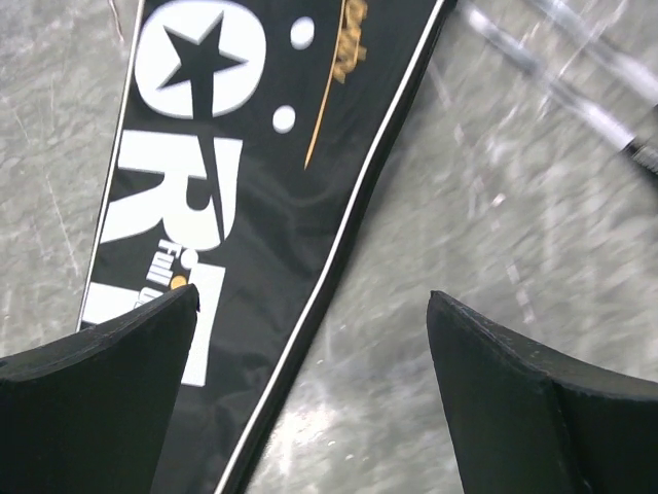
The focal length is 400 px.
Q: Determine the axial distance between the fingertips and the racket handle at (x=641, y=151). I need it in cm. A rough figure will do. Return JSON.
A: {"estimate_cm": 15}
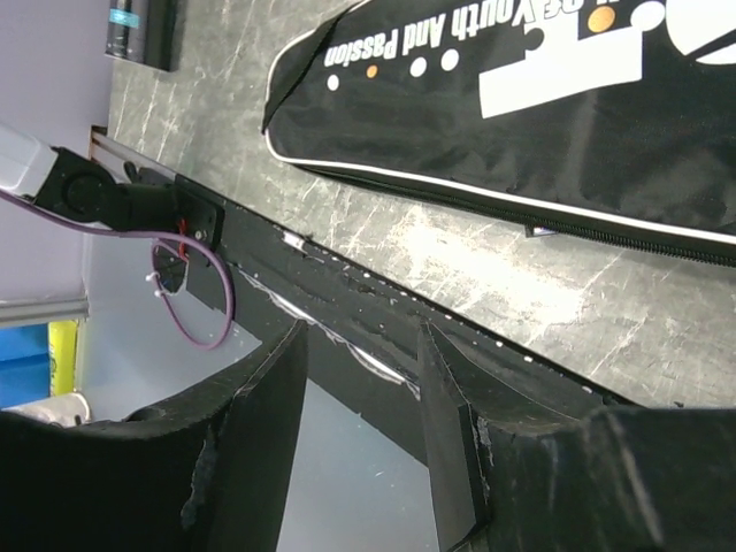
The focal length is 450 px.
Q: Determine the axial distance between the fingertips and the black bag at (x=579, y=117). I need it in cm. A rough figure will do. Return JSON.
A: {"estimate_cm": 12}
